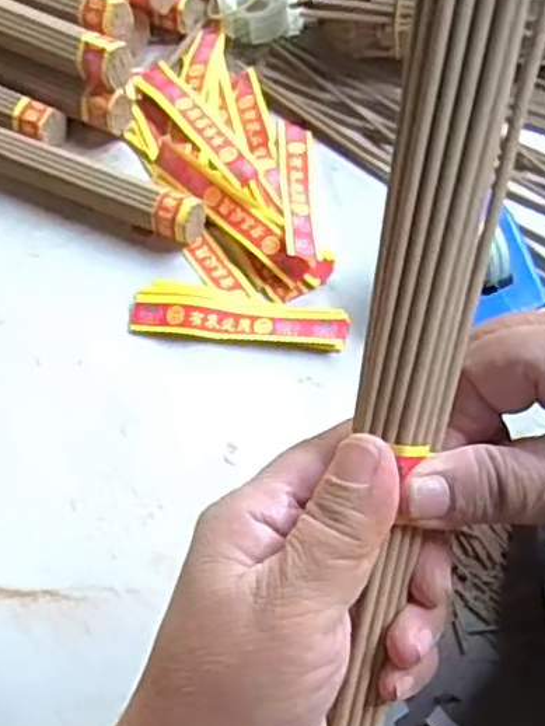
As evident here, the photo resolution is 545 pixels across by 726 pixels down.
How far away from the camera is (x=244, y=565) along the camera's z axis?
20.8 cm

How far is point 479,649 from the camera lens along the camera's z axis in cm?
78.4

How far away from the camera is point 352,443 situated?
211 mm

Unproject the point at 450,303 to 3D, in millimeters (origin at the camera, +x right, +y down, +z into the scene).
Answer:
(46, -14, 214)

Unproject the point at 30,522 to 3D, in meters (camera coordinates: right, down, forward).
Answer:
(-0.126, 0.085, 0.436)

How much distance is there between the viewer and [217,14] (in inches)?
23.25

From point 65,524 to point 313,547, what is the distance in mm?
263

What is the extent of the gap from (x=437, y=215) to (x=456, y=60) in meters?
0.04

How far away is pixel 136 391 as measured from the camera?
0.47 metres

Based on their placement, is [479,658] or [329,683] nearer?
[329,683]

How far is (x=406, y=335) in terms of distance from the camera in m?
0.21

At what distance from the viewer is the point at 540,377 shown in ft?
0.69

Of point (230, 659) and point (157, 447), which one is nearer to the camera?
point (230, 659)

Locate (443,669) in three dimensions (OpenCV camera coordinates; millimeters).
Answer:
(172, 309, 778)

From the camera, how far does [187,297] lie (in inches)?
19.28

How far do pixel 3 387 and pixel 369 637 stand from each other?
0.31 metres

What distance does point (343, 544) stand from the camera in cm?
20.2

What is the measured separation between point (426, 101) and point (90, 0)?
398mm

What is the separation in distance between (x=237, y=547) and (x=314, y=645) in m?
0.03

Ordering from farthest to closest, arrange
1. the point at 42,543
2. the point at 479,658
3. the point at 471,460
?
1. the point at 479,658
2. the point at 42,543
3. the point at 471,460

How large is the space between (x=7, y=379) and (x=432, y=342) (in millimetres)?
322

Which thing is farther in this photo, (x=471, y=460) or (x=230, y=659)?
(x=471, y=460)

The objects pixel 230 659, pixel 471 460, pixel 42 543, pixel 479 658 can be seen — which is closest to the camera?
pixel 230 659
